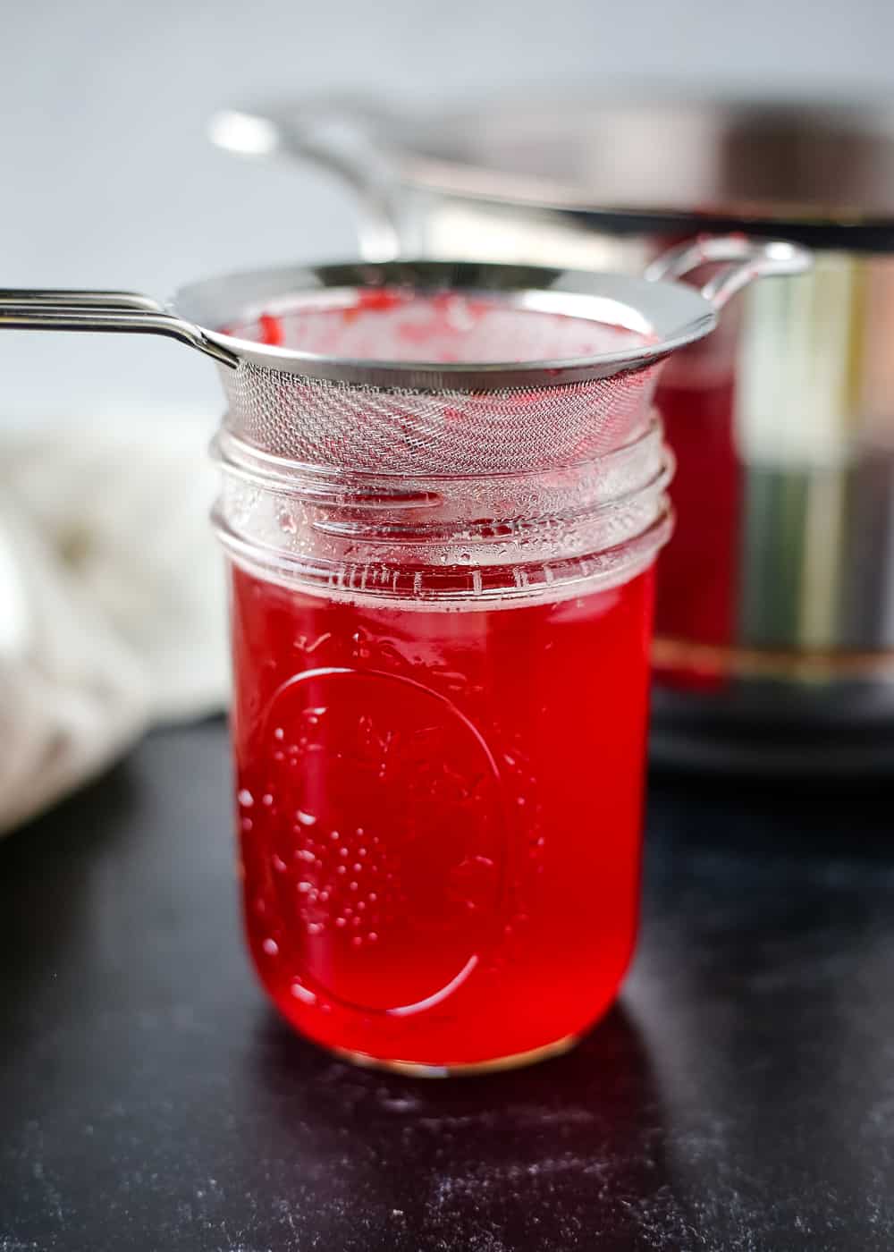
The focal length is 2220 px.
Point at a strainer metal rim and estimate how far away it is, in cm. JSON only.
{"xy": [468, 277], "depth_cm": 46.5}
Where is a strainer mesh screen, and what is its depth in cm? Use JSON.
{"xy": [428, 410], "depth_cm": 40.4}
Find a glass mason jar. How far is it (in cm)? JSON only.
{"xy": [442, 745], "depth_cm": 42.4}
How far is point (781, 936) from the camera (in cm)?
50.7
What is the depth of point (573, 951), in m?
0.448
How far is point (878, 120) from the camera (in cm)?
59.3
